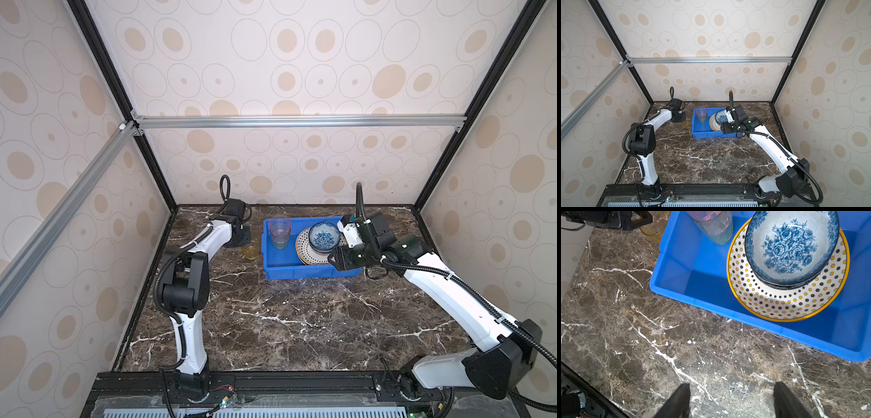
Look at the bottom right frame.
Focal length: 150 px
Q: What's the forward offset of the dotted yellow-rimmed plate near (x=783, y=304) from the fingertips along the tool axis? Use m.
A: 0.182
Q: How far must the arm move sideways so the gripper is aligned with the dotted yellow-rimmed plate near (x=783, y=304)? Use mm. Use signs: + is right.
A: 98
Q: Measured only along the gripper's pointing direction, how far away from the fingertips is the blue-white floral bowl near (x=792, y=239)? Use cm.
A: 19.3
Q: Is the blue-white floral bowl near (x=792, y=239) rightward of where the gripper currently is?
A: Yes.
